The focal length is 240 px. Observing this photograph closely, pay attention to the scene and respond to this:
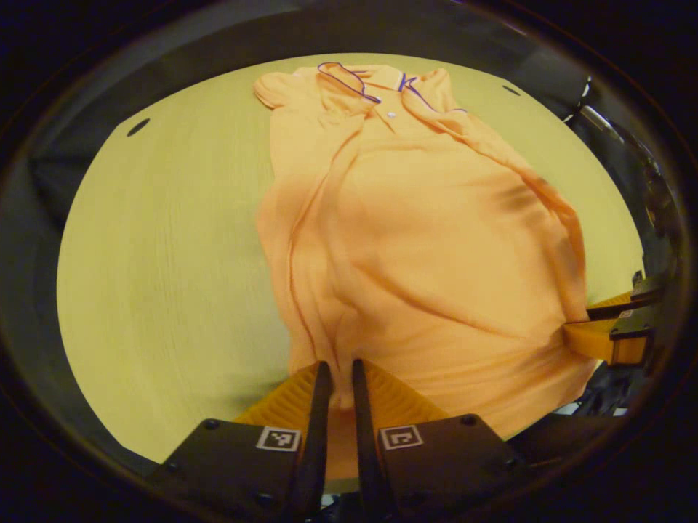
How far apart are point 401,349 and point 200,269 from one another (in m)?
0.162

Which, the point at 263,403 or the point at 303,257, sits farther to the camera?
the point at 303,257

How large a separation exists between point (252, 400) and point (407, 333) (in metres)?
0.125

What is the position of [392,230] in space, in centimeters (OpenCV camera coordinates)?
(3.1, -2.5, 16.3)

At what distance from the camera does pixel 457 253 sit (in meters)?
0.161

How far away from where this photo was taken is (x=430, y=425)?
0.205 ft

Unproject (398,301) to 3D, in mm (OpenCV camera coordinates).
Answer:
(33, 31, 151)

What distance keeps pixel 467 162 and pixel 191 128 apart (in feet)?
1.160

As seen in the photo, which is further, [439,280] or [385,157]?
[385,157]

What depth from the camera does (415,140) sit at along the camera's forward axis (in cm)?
19.6

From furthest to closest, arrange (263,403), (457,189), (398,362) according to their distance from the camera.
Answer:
(457,189)
(398,362)
(263,403)

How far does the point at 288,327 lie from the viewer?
145 mm

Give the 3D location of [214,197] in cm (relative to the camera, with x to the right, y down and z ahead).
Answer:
(-11.8, -6.6, 17.3)

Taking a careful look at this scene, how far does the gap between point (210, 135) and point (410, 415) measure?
1.124 feet

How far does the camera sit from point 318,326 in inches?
5.76

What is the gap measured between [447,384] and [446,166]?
20.7 centimetres

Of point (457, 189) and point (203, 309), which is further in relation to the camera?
point (457, 189)

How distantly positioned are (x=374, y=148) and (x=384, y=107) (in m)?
0.089

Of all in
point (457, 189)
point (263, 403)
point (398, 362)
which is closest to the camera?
point (263, 403)

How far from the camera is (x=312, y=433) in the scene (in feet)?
0.218

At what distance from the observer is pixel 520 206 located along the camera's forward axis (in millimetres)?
178

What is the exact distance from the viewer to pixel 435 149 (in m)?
0.193

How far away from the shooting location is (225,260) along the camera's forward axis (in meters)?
0.156
